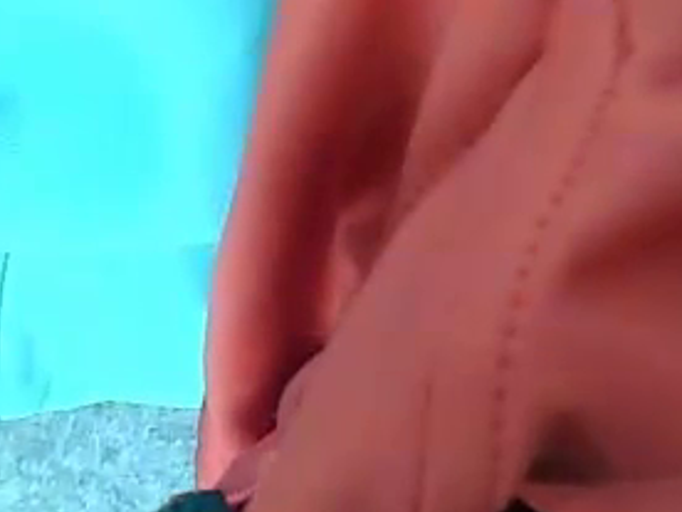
the depth at the surface at <48, 404> in m? Reply in plain English. Answer: The distance between the lens and the surface at <48, 404> is 0.218 m.
Taking 0.38 m as the threshold, is the surface at <149, 87> beyond it from the camera? Yes or no? Answer: no
Depth of the surface at <87, 186> from the viewer in m? Reply in plain English. Answer: The distance from the camera to the surface at <87, 186> is 0.172 m.
How far away does the surface at <100, 446> sit from the point where this was shot in m? Reply in plain English. Answer: The distance between the lens and the surface at <100, 446> is 0.221 m.
Compute the norm of the vector from the surface at <169, 263> to the surface at <50, 409>. I need it in m. Reply in plain English. Answer: The surface at <169, 263> and the surface at <50, 409> sit about 0.050 m from each other.
Camera-to-surface at <102, 389> range in m? Reply in plain English. Answer: The surface at <102, 389> lies at roughly 0.211 m from the camera.
Depth reading at the surface at <169, 263> in m? Reply in plain English. Answer: Seen from the camera, the surface at <169, 263> lies at a depth of 0.191 m.
